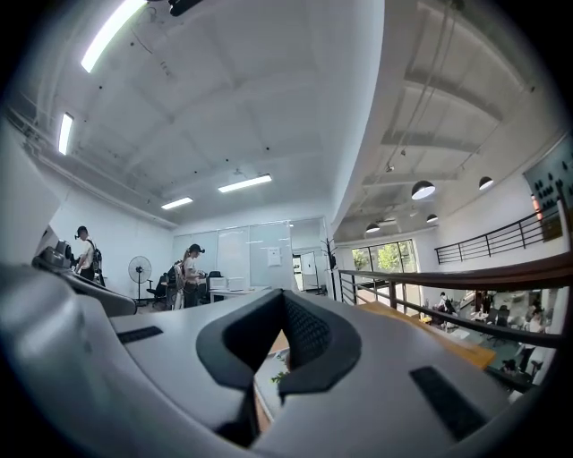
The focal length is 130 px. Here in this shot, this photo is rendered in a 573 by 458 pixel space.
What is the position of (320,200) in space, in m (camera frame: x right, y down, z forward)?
(0.986, -0.695, 3.615)

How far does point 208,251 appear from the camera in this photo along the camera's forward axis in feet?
12.921

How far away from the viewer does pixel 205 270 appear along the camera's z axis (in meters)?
3.760

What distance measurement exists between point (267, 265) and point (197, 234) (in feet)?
9.166

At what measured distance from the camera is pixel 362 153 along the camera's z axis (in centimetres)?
120.1

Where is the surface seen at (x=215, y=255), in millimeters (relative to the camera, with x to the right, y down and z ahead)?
(-2091, 892, 3836)

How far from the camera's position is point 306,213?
11.809ft

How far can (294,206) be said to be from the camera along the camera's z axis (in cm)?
374.8

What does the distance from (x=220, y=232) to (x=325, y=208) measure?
3.196 metres

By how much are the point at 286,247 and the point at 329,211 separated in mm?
1485

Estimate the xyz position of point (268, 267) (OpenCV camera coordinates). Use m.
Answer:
(-0.411, 1.082, 3.413)

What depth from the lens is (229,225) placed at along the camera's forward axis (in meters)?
4.025

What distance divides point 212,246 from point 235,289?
79.07 inches

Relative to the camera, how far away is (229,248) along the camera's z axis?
3.789m

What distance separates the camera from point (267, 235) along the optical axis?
3.682m

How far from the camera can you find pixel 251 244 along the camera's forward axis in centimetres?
369.1
